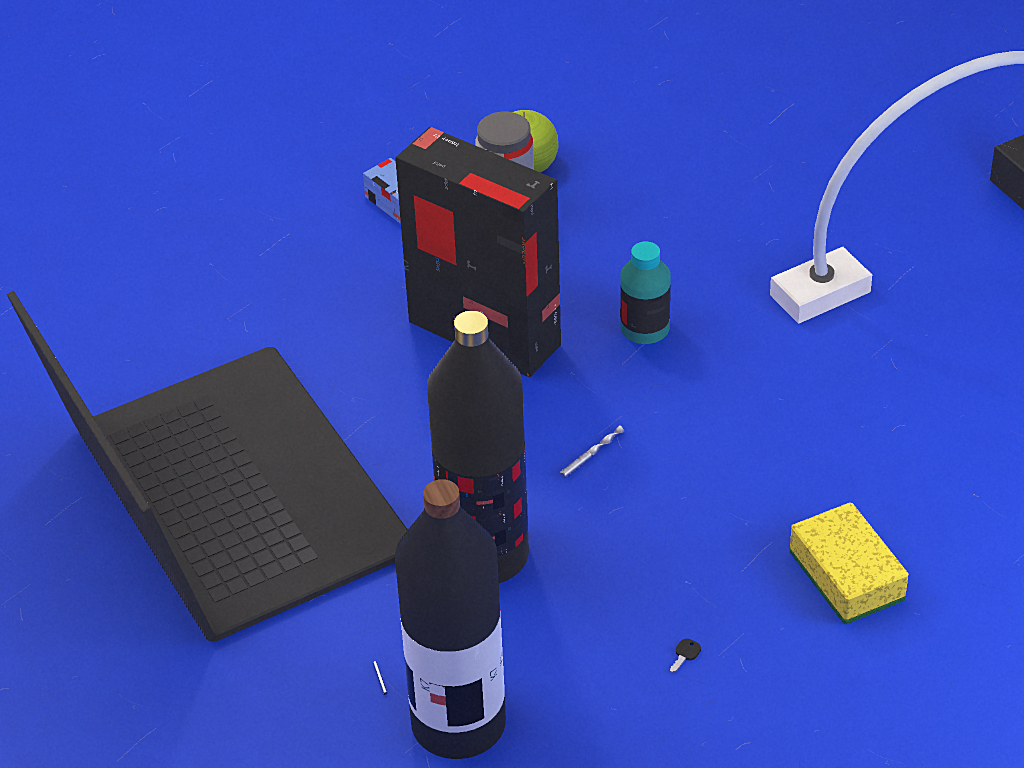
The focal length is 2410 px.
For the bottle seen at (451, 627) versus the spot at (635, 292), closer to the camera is the bottle seen at (451, 627).
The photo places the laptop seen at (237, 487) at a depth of 8.0 ft.
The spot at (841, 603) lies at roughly 7.5 ft from the camera.
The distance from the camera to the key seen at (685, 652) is 7.5 ft.
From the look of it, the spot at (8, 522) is 8.0 ft from the camera.
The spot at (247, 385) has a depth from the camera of 8.3 ft.
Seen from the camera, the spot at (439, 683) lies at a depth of 7.0 ft.
